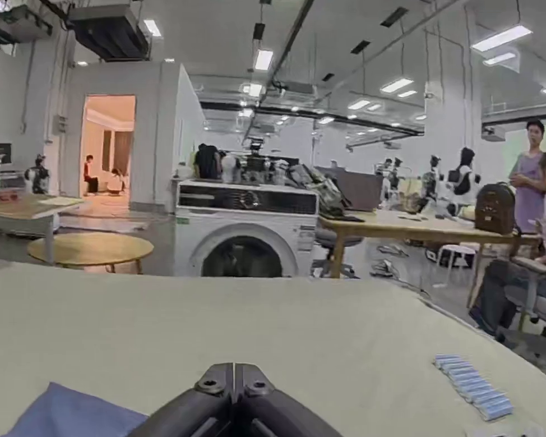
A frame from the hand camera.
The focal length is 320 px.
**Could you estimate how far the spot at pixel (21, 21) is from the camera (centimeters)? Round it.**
341 cm or so.

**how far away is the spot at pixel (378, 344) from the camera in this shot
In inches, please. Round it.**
Maybe 24 in.

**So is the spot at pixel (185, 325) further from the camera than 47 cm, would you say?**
Yes

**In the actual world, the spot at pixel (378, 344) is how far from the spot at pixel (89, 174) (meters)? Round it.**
Close to 7.01 m.

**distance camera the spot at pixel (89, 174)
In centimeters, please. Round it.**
The camera is 610 cm from the spot at pixel (89, 174).

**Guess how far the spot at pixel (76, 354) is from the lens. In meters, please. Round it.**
0.44 m.

